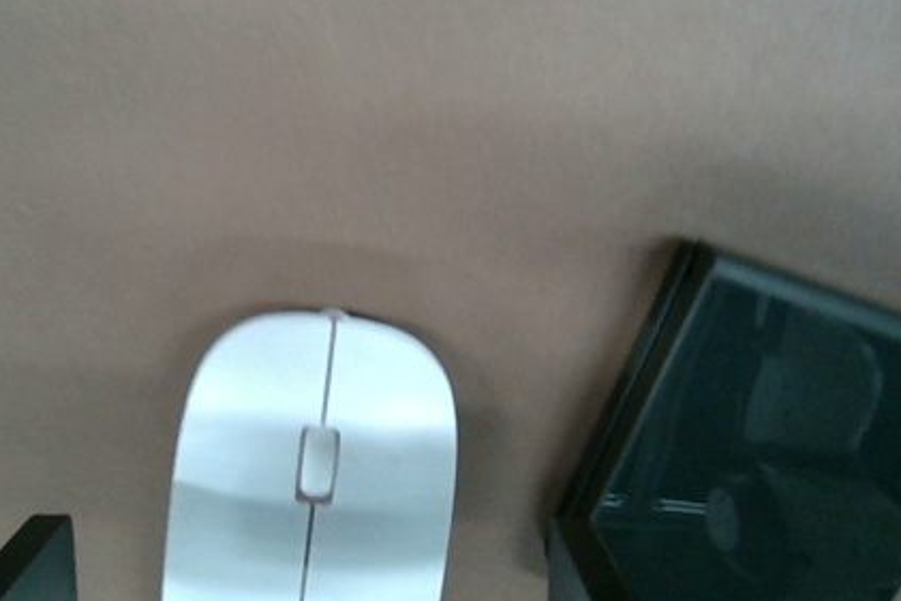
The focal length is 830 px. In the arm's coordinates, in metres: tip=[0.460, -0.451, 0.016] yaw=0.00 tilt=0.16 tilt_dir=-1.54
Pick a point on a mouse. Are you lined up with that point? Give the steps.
Mouse: at (317, 439)
Where the gripper would land: (312, 570)
Offset right in the picture ≈ 0.002 m
Offset up in the picture ≈ 0.028 m
Picture right, in the arm's axes = (cos(yaw), sin(yaw)) = (cos(0.00), sin(0.00)) = (1.000, 0.000)
Picture up, in the arm's axes = (-sin(yaw), cos(yaw)) = (0.000, 1.000)
Move = offset right * picture right + offset up * picture up = 0.002 * (1.000, 0.000) + 0.028 * (0.000, 1.000) = (0.002, 0.028) m
New position = tip + move = (0.460, -0.451) + (0.002, 0.028) = (0.462, -0.423) m
Distance to move = sqrt(0.002^2 + 0.028^2) = 0.028 m
Lined up (within 0.02 m)? 0.028 >= 0.02, so no
